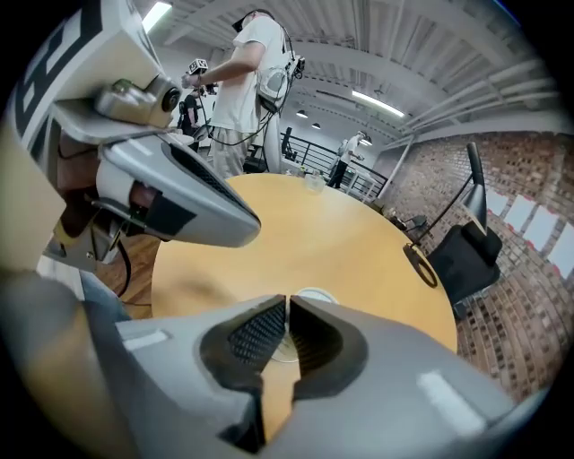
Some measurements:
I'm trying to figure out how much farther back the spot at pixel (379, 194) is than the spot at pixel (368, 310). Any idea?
3.686 m farther.

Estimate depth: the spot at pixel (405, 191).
Close to 2.554 m.

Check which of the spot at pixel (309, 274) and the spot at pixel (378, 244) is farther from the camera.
I think the spot at pixel (378, 244).

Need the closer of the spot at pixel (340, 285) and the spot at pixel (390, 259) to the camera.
Pretty sure it's the spot at pixel (340, 285).

